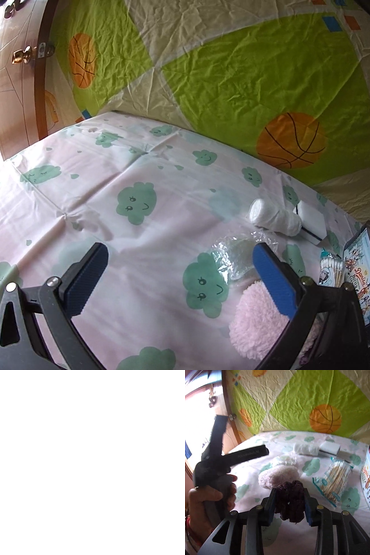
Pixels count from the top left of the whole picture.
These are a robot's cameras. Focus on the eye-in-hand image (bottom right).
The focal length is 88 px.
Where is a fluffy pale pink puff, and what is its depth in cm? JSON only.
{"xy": [278, 476], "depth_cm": 16.0}
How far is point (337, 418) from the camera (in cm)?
28.1
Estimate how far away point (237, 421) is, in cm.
65.4
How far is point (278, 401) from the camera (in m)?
0.349
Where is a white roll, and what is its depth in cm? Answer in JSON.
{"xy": [306, 449], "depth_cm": 25.5}
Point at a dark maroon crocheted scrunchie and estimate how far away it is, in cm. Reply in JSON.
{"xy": [290, 502], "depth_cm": 10.5}
